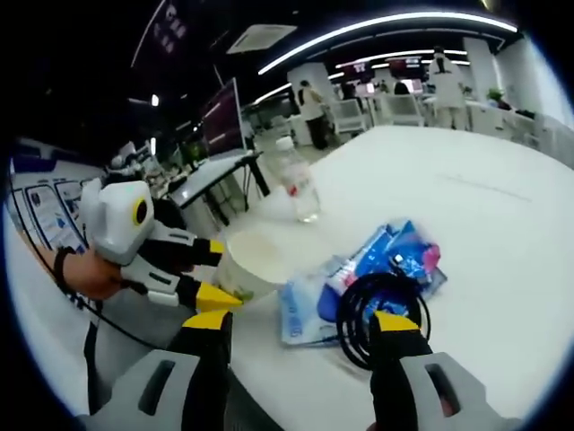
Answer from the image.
Question: Would you say pixel <362, 321> or pixel <338, 168> is farther from the camera? Use a full sentence.
Answer: Out of pixel <362, 321> and pixel <338, 168>, the one further from the camera is pixel <338, 168>.

Question: Which lies at a shorter distance from the camera: pixel <425, 252> or pixel <279, 104>? Use a full sentence.
Answer: Of pixel <279, 104> and pixel <425, 252>, the one nearer the lens is pixel <425, 252>.

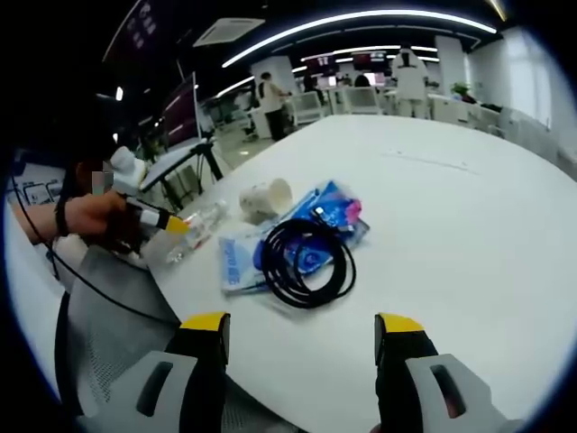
Question: Would you say pixel <234, 370> or pixel <245, 140> is farther from the camera? Use a full sentence.
Answer: Out of pixel <234, 370> and pixel <245, 140>, the one further from the camera is pixel <245, 140>.

Question: Which lies at a shorter distance from the camera: pixel <421, 235> or pixel <229, 202>? Use a full sentence.
Answer: Of pixel <229, 202> and pixel <421, 235>, the one nearer the lens is pixel <421, 235>.

